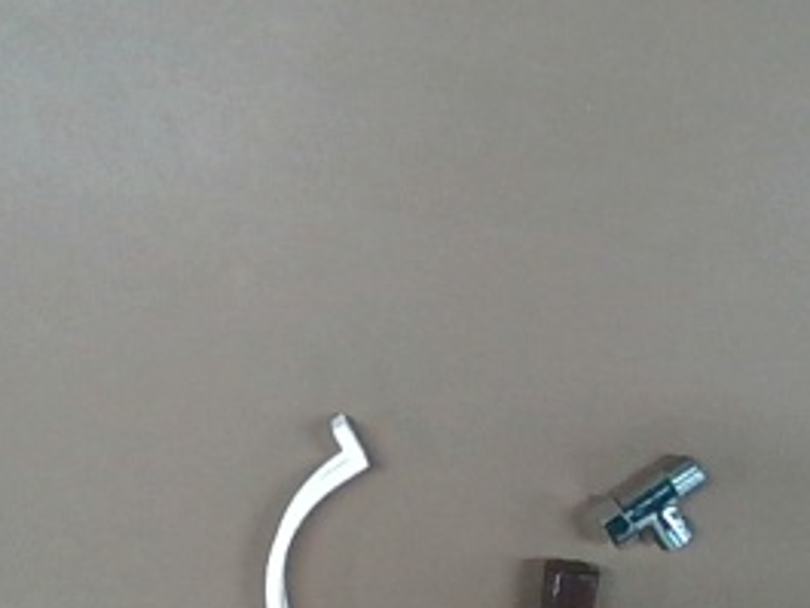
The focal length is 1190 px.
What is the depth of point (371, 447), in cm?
62.8
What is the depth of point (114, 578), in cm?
64.4
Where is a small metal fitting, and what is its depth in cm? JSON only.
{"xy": [652, 496], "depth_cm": 61.2}
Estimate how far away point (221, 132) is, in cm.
60.5
